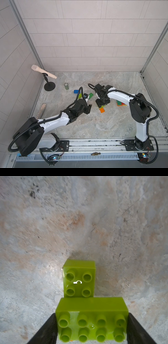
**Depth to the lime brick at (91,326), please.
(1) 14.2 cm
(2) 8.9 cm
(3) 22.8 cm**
2

